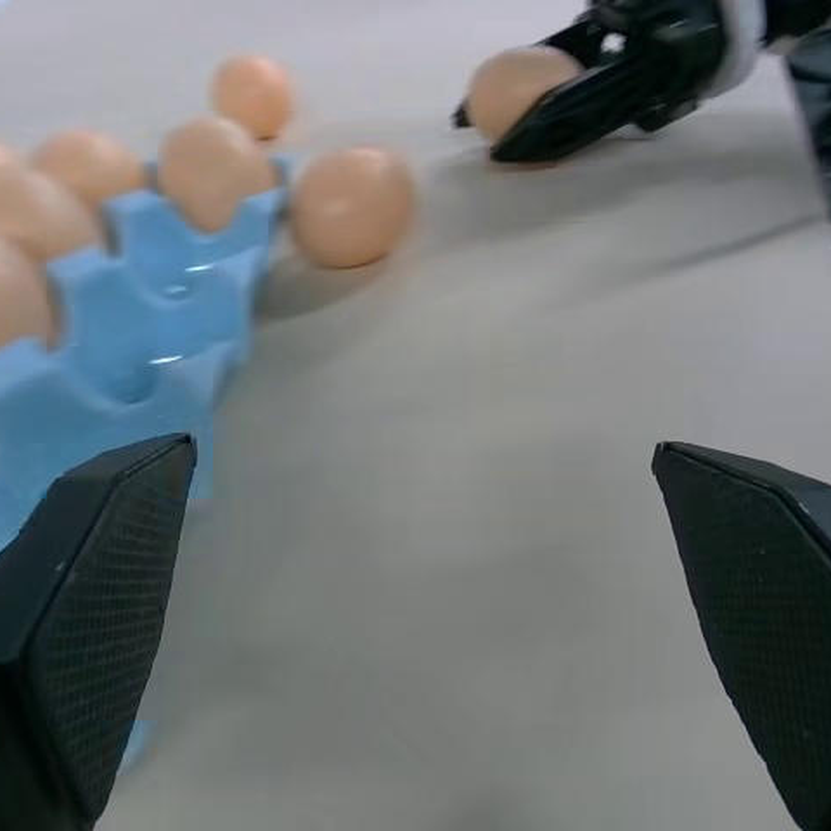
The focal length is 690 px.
Tell me the width of the egg at (354, 199) in the real world. [millimeters] Number only.

45

How far does the camera sit from the egg at (354, 199) in millimeters? Number only.

236

